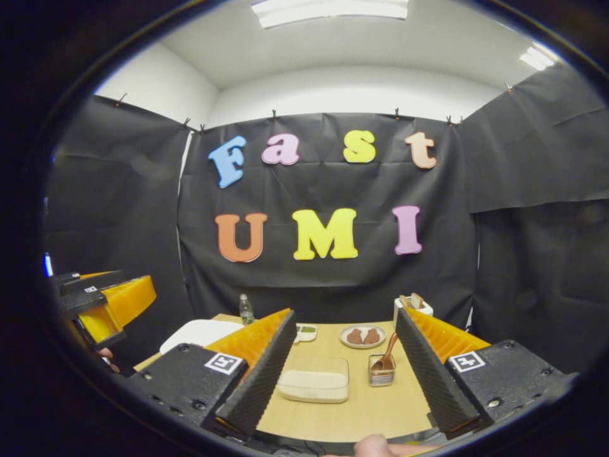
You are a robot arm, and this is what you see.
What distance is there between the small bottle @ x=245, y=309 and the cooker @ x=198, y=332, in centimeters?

26.1 centimeters

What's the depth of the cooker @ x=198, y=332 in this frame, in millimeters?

661 millimeters

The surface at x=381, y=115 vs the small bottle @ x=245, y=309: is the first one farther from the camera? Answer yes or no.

Yes

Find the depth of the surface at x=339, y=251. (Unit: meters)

1.094 meters

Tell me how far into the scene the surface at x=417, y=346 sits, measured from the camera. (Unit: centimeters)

8.3 centimeters

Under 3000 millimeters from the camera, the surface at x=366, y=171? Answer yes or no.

Yes

